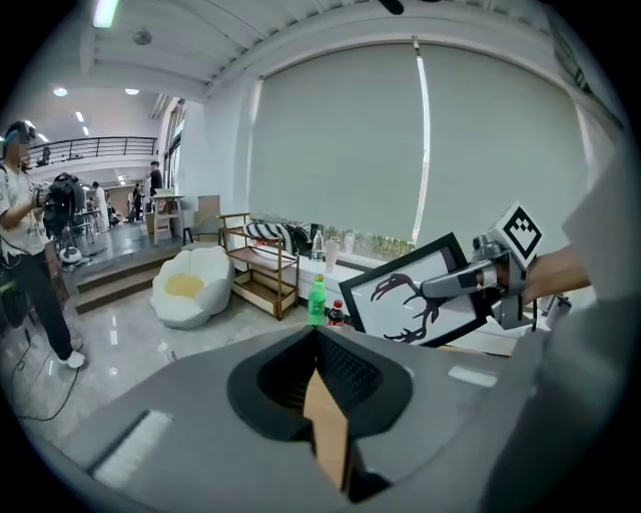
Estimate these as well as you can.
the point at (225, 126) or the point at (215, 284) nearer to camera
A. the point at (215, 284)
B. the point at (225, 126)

A. the point at (215, 284)

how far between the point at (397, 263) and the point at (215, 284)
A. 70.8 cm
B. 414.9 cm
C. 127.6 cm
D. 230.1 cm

C. 127.6 cm

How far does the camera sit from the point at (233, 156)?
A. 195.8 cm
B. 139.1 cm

B. 139.1 cm

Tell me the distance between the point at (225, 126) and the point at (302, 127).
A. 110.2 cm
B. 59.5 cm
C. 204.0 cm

A. 110.2 cm

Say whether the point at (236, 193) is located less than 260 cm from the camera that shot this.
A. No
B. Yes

B. Yes

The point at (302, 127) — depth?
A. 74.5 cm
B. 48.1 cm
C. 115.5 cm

C. 115.5 cm

